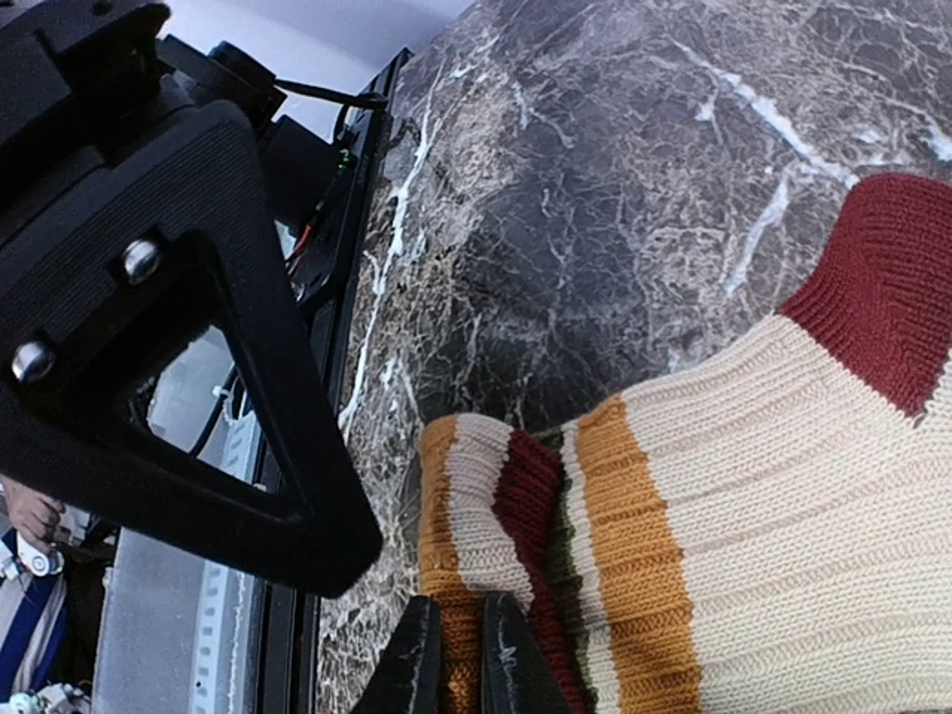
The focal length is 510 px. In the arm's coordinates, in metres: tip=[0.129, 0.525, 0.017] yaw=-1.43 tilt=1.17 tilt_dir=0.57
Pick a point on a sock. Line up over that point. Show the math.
Sock: pixel (751, 534)
Going straight down, the gripper lands at: (464, 616)
Offset right in the picture ≈ 0.055 m
Offset up in the picture ≈ 0.008 m
Picture right, in the arm's axes = (cos(yaw), sin(yaw)) = (cos(-1.43), sin(-1.43)) = (0.140, -0.990)
Picture up, in the arm's axes = (-sin(yaw), cos(yaw)) = (0.990, 0.140)
Move = offset right × picture right + offset up × picture up = 0.055 × (0.140, -0.990) + 0.008 × (0.990, 0.140) = (0.016, -0.053) m
Target = tip + move = (0.129, 0.525) + (0.016, -0.053) = (0.145, 0.472) m
Distance to move = √(0.016² + (-0.053)²) = 0.055 m
Lined up before the move (within 0.02 m)? 0.055 ≥ 0.02, so no
